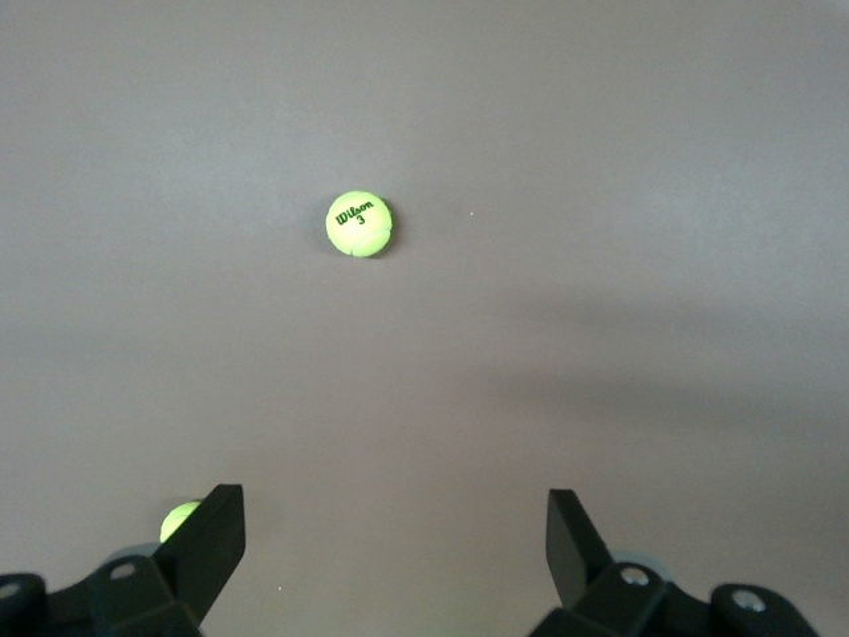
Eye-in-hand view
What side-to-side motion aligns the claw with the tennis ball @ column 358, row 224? Left by 0.061 meters
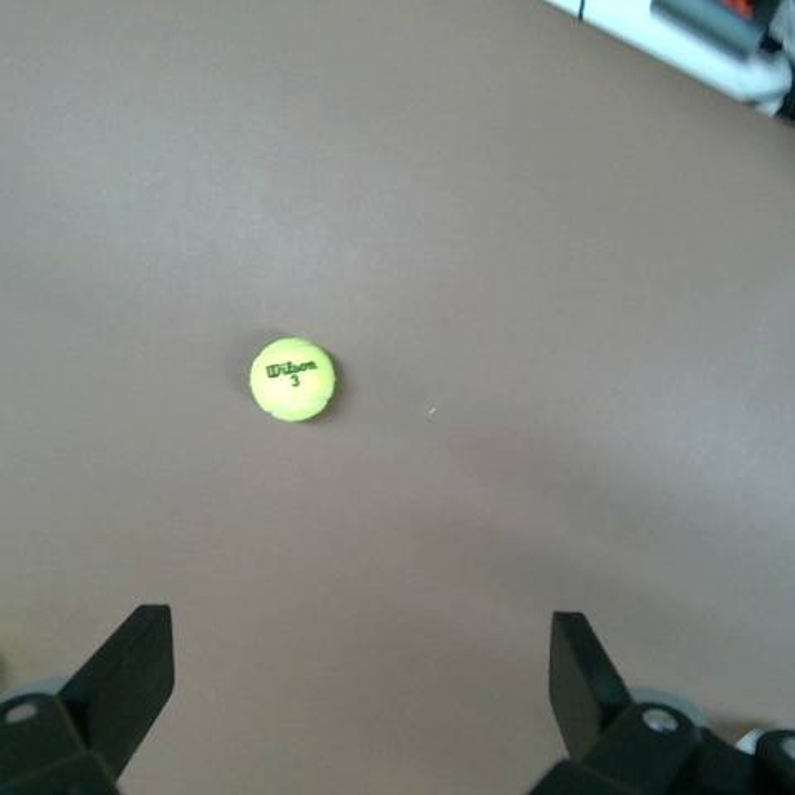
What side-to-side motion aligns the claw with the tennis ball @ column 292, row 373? Left by 0.078 meters
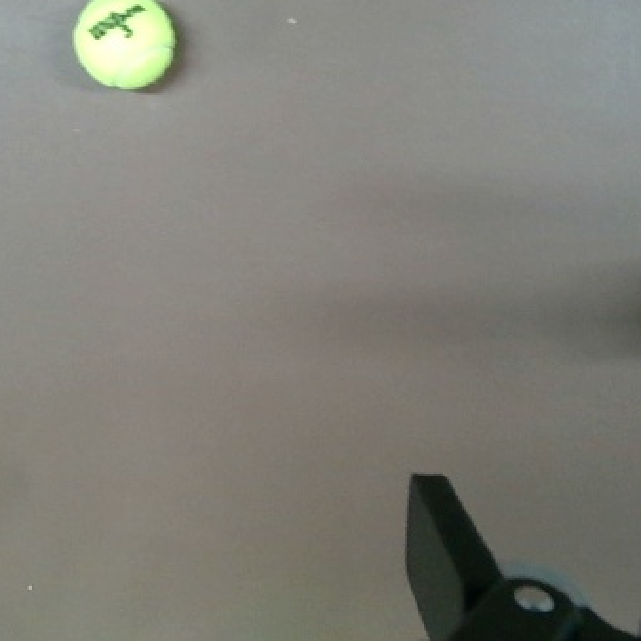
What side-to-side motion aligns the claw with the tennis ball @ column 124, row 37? Left by 0.067 meters
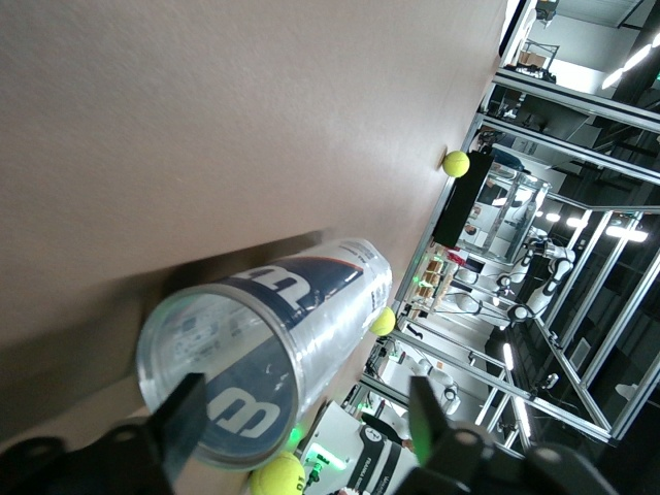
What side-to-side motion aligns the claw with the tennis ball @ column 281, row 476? Left by 0.051 meters
